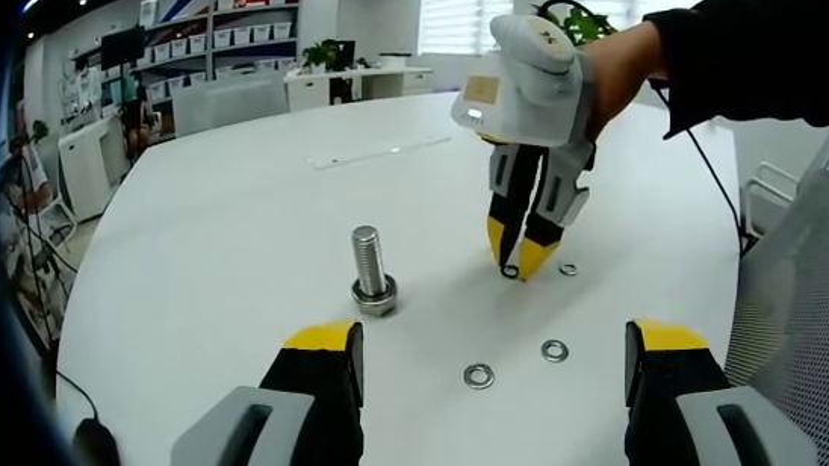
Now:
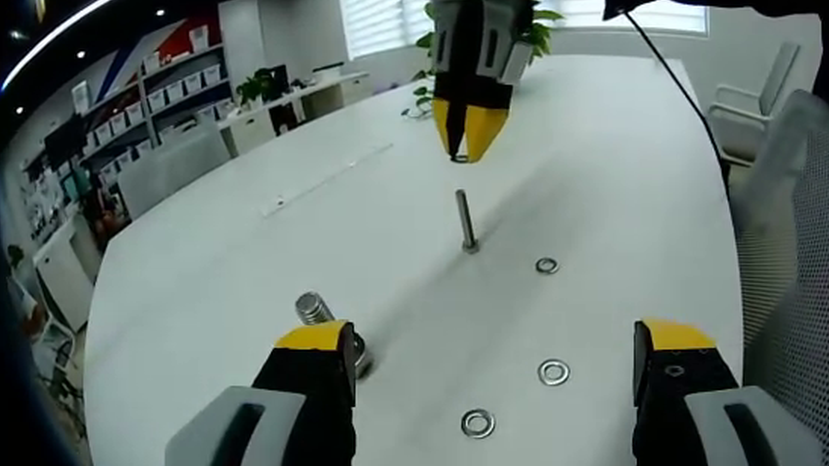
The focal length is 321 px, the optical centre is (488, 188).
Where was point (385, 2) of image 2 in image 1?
[465, 7]
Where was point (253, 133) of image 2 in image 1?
[308, 96]
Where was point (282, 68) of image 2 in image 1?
[351, 44]
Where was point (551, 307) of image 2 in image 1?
[565, 302]
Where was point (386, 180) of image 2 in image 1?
[439, 168]
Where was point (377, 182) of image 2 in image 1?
[430, 167]
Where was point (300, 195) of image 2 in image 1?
[354, 160]
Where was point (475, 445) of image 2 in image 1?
[475, 395]
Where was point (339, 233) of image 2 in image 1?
[388, 199]
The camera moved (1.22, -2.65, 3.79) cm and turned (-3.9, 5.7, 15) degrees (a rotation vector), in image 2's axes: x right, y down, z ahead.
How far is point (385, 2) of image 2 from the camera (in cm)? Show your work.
Match in image 1: (465, 7)
Lens distortion: too large to triangulate
Depth ≈ 329.2 cm
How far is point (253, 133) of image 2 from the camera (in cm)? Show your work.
Match in image 1: (308, 96)
Lens distortion: too large to triangulate
Depth ≈ 218.6 cm
